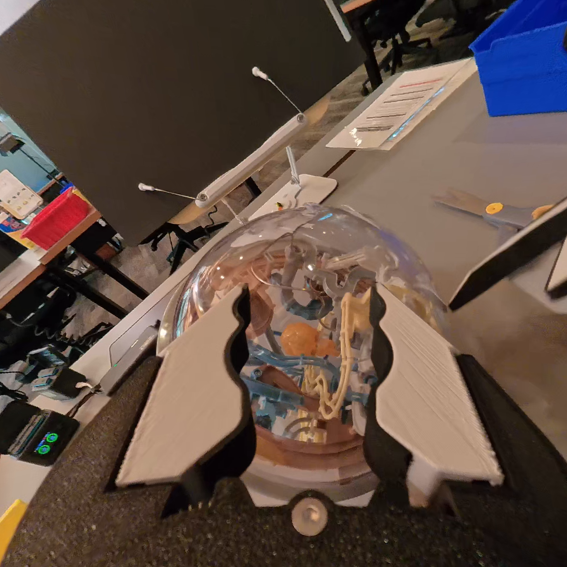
Would you say the grey table at (536,348) sits under 10 centimetres away from the camera? Answer yes or no.
no
Along the viewing direction, how far away is the point at (5,95)? Round it.
~48 centimetres
What's the z-distance of the large dark partition panel at (166,86) from the camera? Round it.
~49 centimetres
What's the distance from my viewpoint to the red bin at (57,216)? Round it.
~157 centimetres
